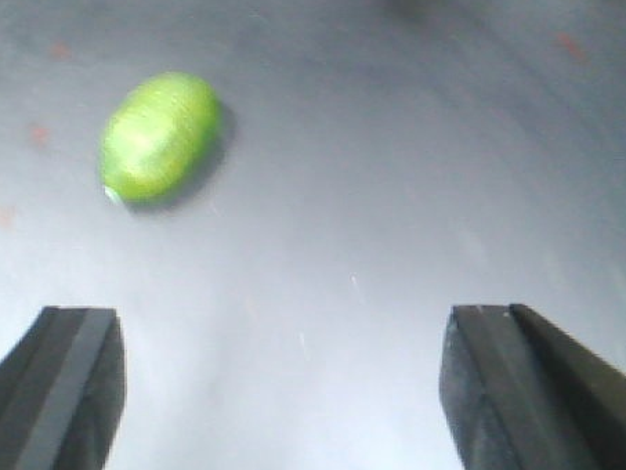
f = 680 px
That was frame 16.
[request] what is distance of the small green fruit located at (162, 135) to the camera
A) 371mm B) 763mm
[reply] A
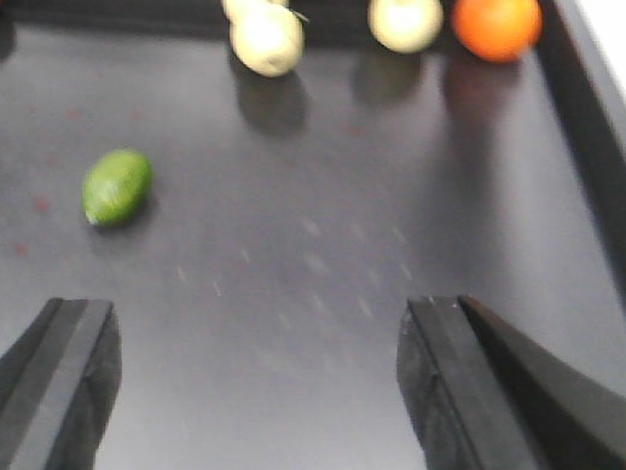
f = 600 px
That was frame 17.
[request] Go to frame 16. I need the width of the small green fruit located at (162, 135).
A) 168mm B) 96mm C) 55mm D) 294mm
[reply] C
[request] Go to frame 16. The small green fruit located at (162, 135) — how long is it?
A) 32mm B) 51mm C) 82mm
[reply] C
